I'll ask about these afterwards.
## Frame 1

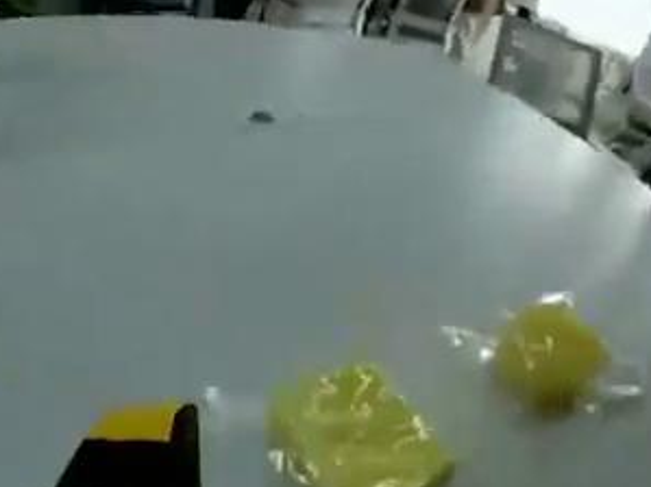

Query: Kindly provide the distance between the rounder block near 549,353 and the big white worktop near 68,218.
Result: 40.2 centimetres
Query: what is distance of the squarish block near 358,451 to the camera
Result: 22.4 centimetres
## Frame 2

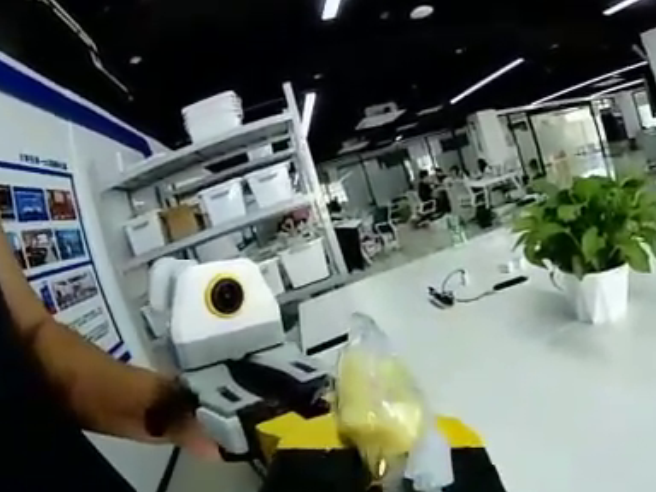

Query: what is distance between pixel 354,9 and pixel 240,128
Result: 167.0 centimetres
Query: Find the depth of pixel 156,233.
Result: 219.7 centimetres
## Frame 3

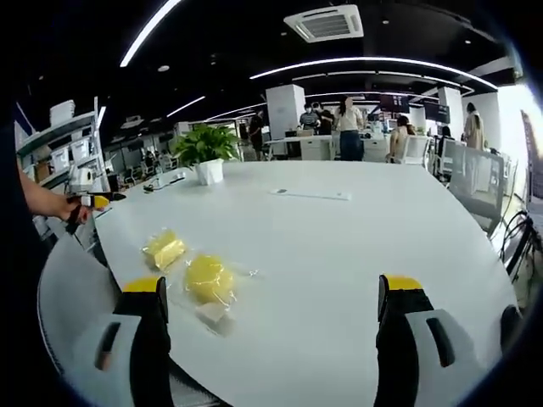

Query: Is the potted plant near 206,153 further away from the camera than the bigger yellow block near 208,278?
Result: Yep
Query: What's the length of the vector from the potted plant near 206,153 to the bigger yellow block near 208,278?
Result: 71.4 centimetres
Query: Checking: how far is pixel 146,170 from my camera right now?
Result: 476.4 centimetres
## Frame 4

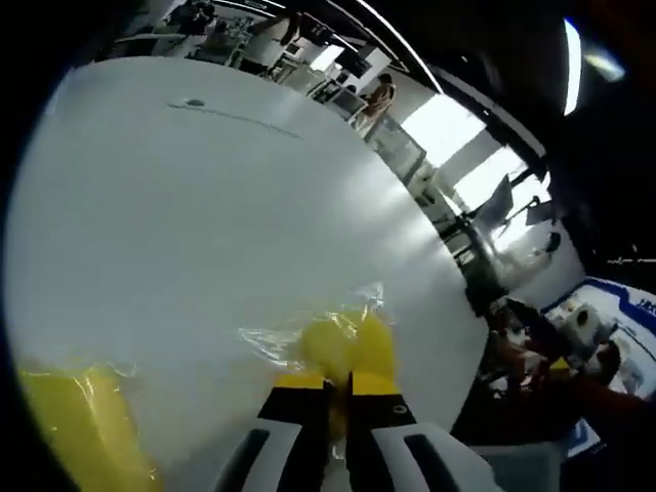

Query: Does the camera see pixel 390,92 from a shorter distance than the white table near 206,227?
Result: Nope
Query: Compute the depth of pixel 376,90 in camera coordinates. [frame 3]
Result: 427.2 centimetres
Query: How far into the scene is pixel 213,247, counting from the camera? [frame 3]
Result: 38.4 centimetres
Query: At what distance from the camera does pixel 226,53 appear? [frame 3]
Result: 254.6 centimetres
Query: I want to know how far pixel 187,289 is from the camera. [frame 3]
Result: 26.3 centimetres
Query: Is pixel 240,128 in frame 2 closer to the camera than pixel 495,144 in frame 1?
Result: Nope
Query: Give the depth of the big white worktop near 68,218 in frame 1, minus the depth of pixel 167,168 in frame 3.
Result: -470.8 centimetres
